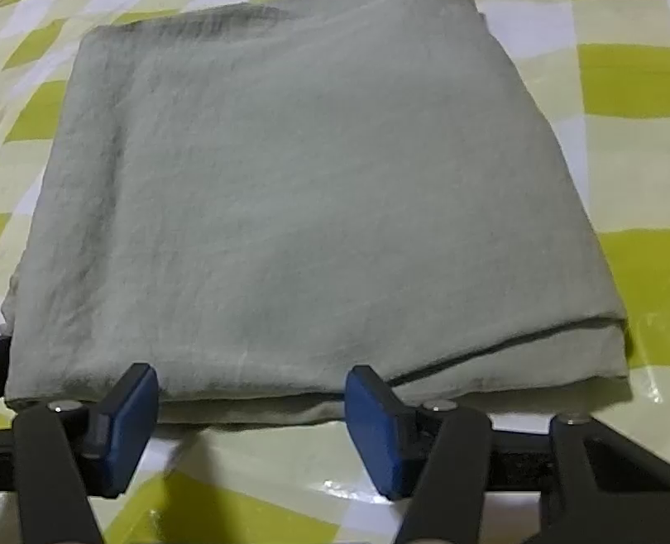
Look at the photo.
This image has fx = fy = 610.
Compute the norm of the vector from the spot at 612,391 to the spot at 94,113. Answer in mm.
217
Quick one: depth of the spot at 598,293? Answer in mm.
155
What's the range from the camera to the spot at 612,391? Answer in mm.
154
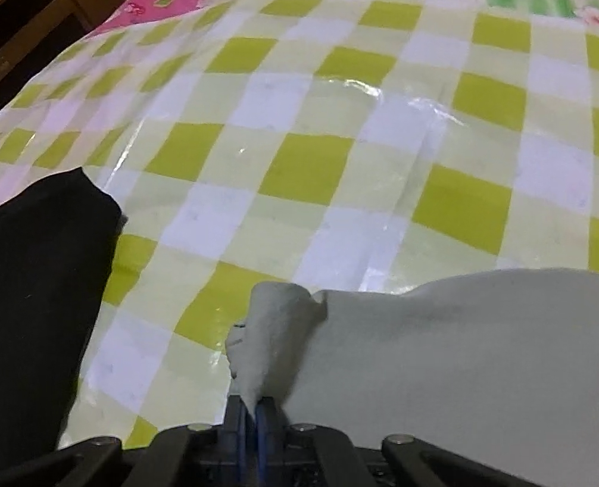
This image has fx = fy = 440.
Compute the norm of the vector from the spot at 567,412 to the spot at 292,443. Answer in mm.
123
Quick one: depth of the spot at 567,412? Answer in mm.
147
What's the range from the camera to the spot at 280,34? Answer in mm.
394
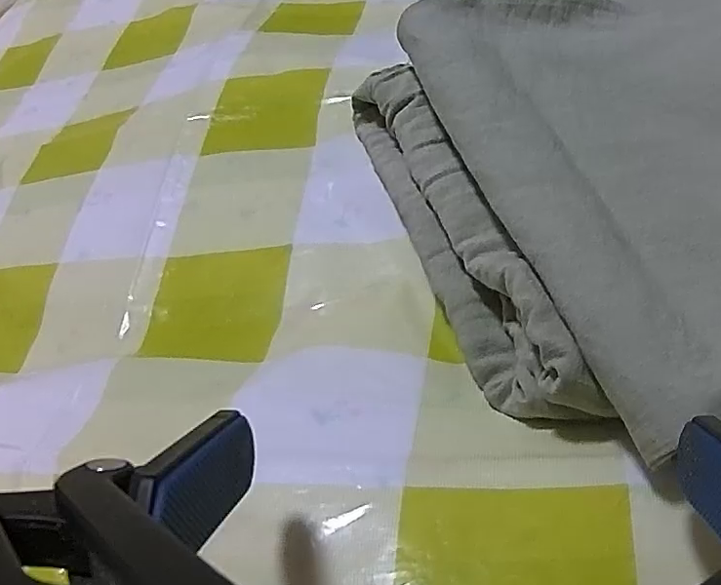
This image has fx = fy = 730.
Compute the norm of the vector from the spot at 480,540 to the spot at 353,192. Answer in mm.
158
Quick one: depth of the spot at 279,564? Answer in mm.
175
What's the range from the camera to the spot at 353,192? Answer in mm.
286
